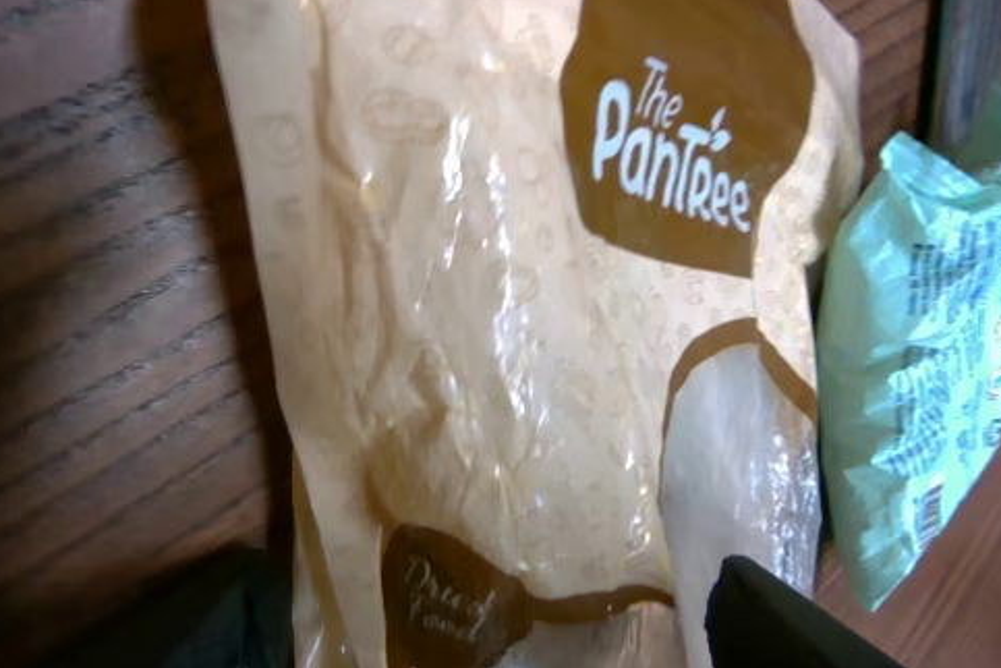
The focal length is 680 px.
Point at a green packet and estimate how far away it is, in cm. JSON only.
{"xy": [921, 324], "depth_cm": 15.0}
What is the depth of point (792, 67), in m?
0.127
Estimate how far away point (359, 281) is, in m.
0.080
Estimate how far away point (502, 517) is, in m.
0.091
